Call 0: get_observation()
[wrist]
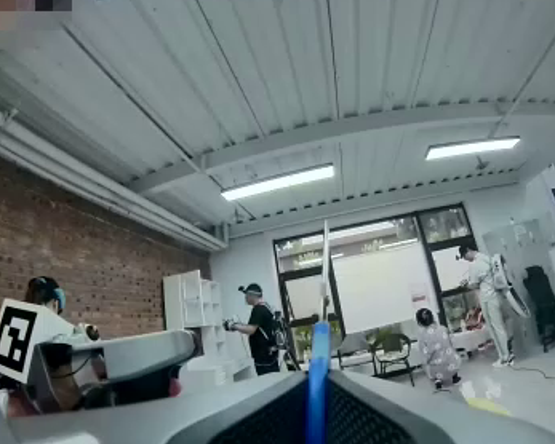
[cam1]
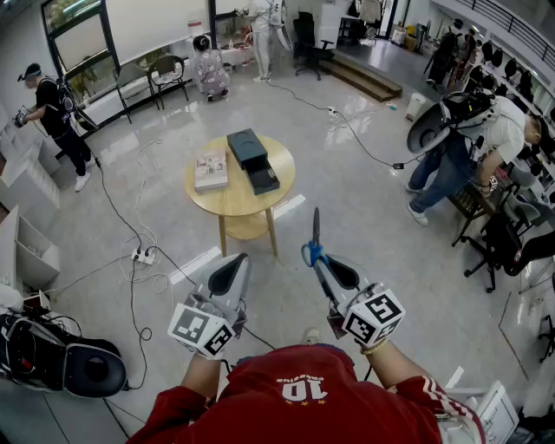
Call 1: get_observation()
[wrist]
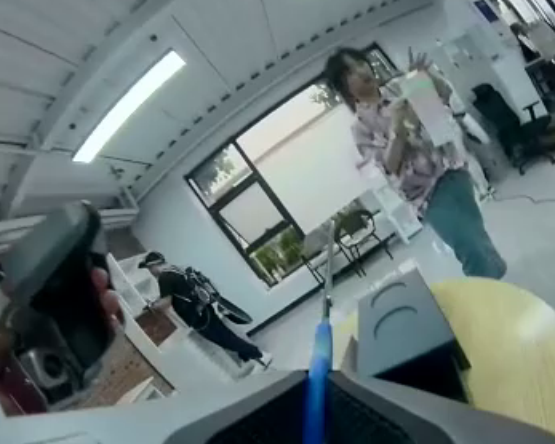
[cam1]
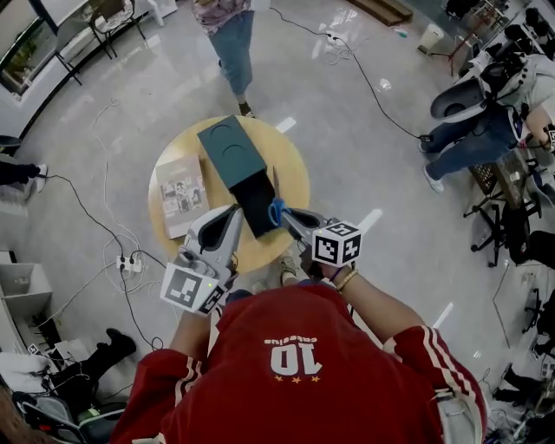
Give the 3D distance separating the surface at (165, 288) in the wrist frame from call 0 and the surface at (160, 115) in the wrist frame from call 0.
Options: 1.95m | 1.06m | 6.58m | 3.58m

1.95m

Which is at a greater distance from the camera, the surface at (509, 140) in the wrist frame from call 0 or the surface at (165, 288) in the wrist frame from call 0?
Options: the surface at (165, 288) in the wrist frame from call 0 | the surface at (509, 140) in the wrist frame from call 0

the surface at (165, 288) in the wrist frame from call 0

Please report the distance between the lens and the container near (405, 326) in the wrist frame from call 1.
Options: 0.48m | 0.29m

0.29m

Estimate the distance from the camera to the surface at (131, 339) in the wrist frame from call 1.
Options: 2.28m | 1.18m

2.28m

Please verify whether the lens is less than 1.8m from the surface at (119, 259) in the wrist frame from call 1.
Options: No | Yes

No

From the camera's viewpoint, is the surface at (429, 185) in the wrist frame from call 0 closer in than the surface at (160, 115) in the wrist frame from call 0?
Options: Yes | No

No

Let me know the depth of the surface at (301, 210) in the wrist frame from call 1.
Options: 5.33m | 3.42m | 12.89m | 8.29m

3.42m

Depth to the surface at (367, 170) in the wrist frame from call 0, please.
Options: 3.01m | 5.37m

3.01m

